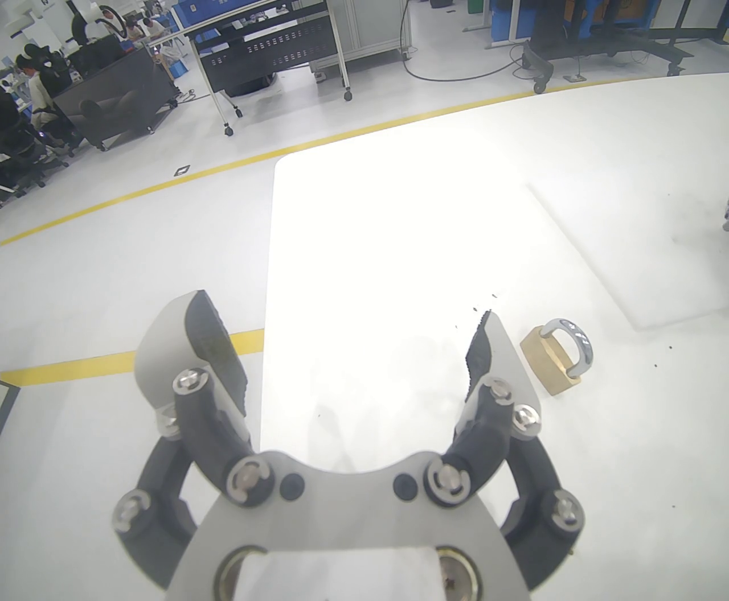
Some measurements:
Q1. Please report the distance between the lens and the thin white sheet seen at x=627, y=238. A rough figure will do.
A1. 25 cm.

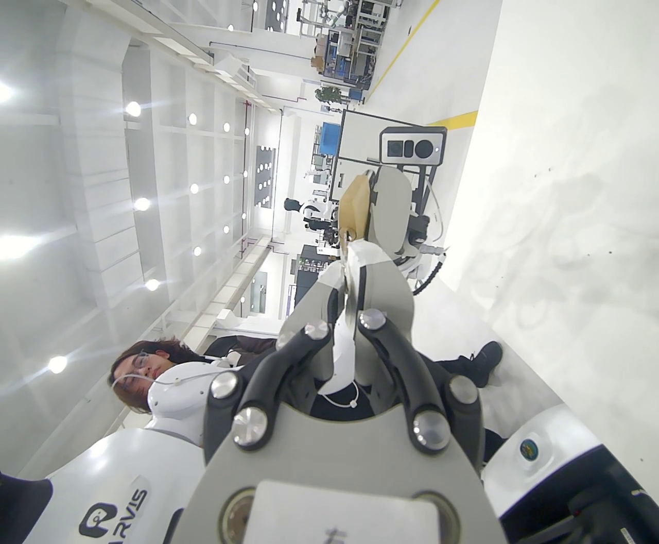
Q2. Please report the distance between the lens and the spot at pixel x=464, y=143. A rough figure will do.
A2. 162 cm.

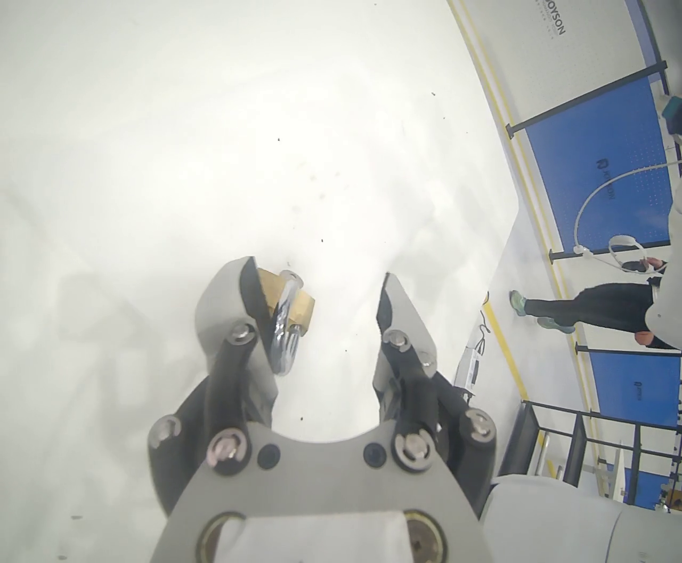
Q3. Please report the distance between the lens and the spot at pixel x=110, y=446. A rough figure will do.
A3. 13 cm.

